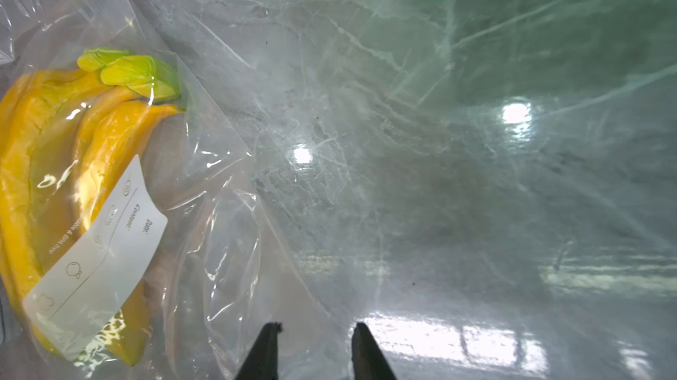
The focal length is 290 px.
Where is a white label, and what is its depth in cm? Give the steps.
Pixel: (85, 288)
Edge pixels: (46, 336), (151, 201)
Size in the image = √((151 - 46)² + (336 - 201)²) = 171 px
True size ≈ 10.3 cm
Distance = focal length × true size / size in the image = 290 × 10.3 / 171 = 17.5 cm
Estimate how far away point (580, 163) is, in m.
0.110
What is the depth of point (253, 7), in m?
0.178
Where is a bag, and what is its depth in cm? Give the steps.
Pixel: (116, 161)
Edge pixels: (10, 298), (251, 168)
Size in the image = √((251 - 10)² + (298 - 168)²) = 274 px
True size ≈ 18.5 cm
Distance = focal length × true size / size in the image = 290 × 18.5 / 274 = 19.6 cm
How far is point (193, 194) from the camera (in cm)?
20.9
